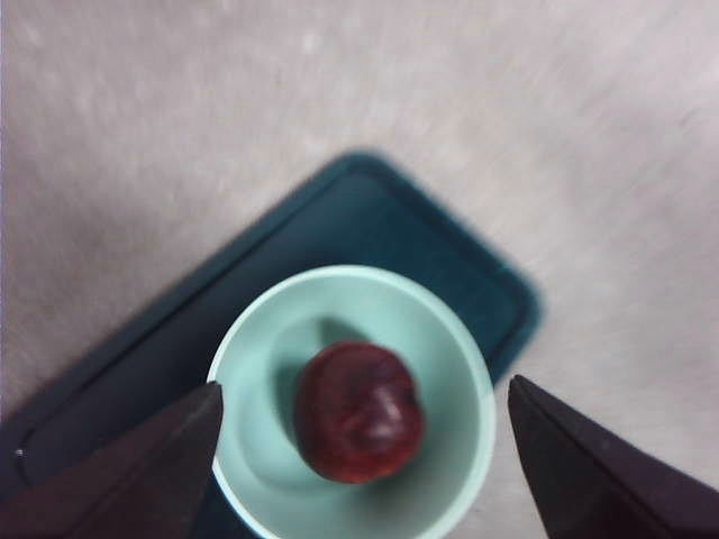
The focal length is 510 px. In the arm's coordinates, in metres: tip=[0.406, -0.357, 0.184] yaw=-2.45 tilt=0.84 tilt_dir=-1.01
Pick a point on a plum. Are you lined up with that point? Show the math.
Plum: pixel (356, 411)
Going straight down, the gripper lands at: (338, 451)
Offset right in the picture ≈ 0.006 m
Offset up in the picture ≈ 0.014 m
Picture right, in the arm's axes = (cos(yaw), sin(yaw)) = (cos(-2.45), sin(-2.45)) = (-0.770, -0.638)
Picture up, in the arm's axes = (-sin(yaw), cos(yaw)) = (0.638, -0.770)
Move = offset right * picture right + offset up * picture up = 0.006 * (-0.770, -0.638) + 0.014 * (0.638, -0.770) = (0.004, -0.015) m
Target = tip + move = (0.406, -0.357) + (0.004, -0.015) = (0.410, -0.372) m
Distance to move = sqrt(0.004^2 + (-0.015)^2) = 0.016 m
Lined up (within 0.02 m)? 0.016 < 0.02, so yes
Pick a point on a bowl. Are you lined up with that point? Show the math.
Bowl: pixel (252, 338)
Going straight down, the gripper lands at: (338, 451)
Offset right in the picture ≈ -0.041 m
Offset up in the picture ≈ 0.049 m
Picture right, in the arm's axes = (cos(yaw), sin(yaw)) = (cos(-2.45), sin(-2.45)) = (-0.770, -0.638)
Picture up, in the arm's axes = (-sin(yaw), cos(yaw)) = (0.638, -0.770)
Move = offset right * picture right + offset up * picture up = -0.041 * (-0.770, -0.638) + 0.049 * (0.638, -0.770) = (0.063, -0.012) m
Target = tip + move = (0.406, -0.357) + (0.063, -0.012) = (0.469, -0.369) m
Distance to move = sqrt(0.063^2 + (-0.012)^2) = 0.064 m
Lined up (within 0.02 m)? 0.064 >= 0.02, so no
